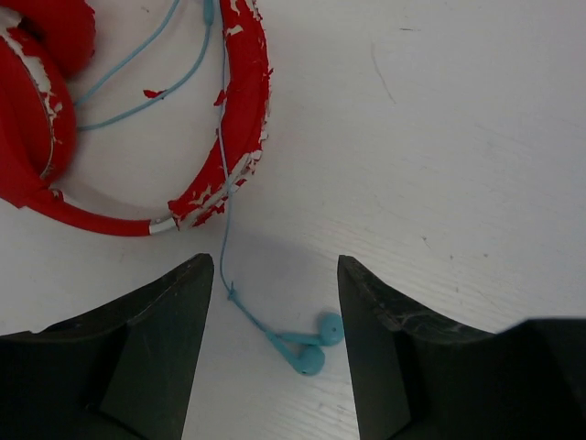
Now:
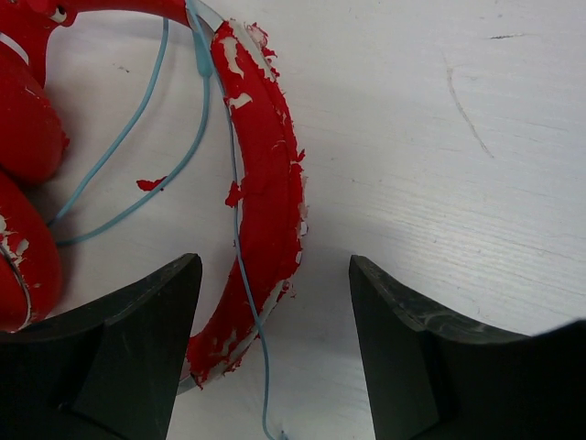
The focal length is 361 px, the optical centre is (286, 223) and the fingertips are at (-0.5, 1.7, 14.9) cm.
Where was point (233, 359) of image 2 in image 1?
[206, 207]
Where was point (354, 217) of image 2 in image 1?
[300, 133]
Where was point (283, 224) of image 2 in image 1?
[253, 114]
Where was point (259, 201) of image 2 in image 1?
[238, 97]
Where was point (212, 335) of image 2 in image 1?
[193, 190]
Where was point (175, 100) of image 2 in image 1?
[179, 40]
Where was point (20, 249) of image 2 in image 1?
[56, 108]
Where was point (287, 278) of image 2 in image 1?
[252, 152]
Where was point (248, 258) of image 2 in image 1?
[226, 136]
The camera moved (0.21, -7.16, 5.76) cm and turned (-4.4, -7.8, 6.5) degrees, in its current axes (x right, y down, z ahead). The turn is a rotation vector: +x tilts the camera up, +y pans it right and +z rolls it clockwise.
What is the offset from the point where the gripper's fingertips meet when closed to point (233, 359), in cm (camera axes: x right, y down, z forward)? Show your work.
In image 1: (206, 207)
Lens distortion: small
With the camera's turn undone = (206, 207) rotated by (4.4, 7.8, -6.5) degrees = (253, 186)
Disparity in y = 186 - 359 = -173 px
Pixels from centre = 186 - 223 = -37 px
Depth = (focal length · move down - pixels from centre · move ahead) / disparity = (361 · (-7.16) - (-37) · 5.76) / (-173) = (-2584.76 - (-213.12)) / (-173) = -2371.64 / (-173) = 13.7 cm
Right of the camera = (x - centre x) · depth / focal length = (233 - 286) · 13.7 / 361 = -2.0 cm
Down from the camera = (y - centre y) · depth / focal length = (359 - 223) · 13.7 / 361 = 5.2 cm
From the fingertips = (right, down, depth) - fingertips = (-2.0, 5.2, 13.7) - (-0.5, 1.7, 14.9) = (-1.5, 3.5, -1.2) cm
Would the fingertips close on that exact spot? maybe
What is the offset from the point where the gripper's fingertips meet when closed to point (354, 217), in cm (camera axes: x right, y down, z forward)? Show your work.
In image 1: (300, 133)
Lens distortion: small
With the camera's turn undone = (300, 133) rotated by (4.4, 7.8, -6.5) degrees = (338, 98)
Disparity in y = 98 - 217 = -119 px
Pixels from centre = 98 - 223 = -125 px
Depth = (focal length · move down - pixels from centre · move ahead) / disparity = (361 · (-7.16) - (-125) · 5.76) / (-119) = (-2584.76 - (-720)) / (-119) = -1864.76 / (-119) = 15.7 cm
Right of the camera = (x - centre x) · depth / focal length = (354 - 286) · 15.7 / 361 = 3.0 cm
Down from the camera = (y - centre y) · depth / focal length = (217 - 223) · 15.7 / 361 = -0.3 cm
From the fingertips = (right, down, depth) - fingertips = (3.0, -0.3, 15.7) - (-0.5, 1.7, 14.9) = (3.5, -2.0, 0.8) cm
Would the fingertips close on that exact spot? no
